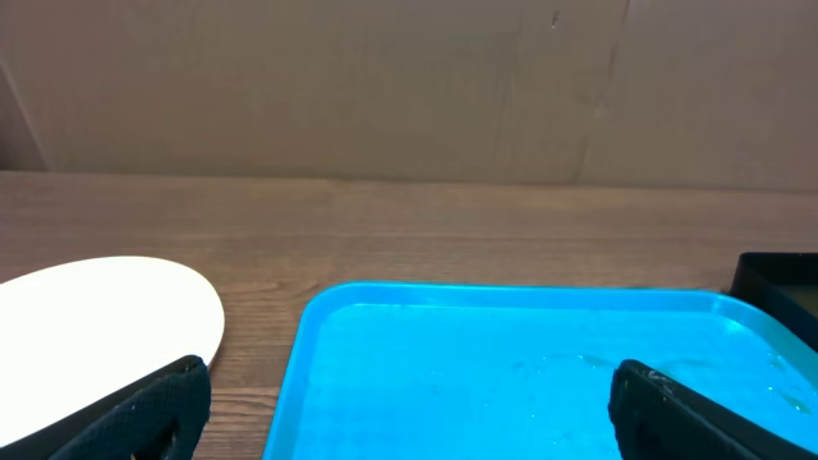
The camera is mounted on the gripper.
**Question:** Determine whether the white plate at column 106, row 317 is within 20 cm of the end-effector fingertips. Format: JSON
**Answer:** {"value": false}

